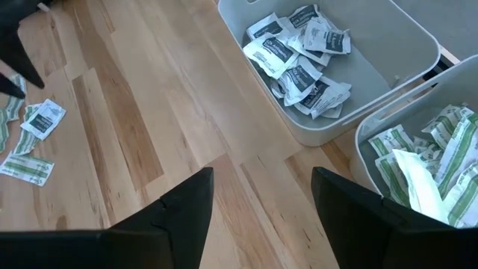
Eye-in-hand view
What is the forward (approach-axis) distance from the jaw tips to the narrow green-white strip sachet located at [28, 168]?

8.5 inches

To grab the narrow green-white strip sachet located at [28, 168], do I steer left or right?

Left

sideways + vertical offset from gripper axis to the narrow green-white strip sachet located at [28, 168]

Left: 12.8 inches; down: 4.5 inches

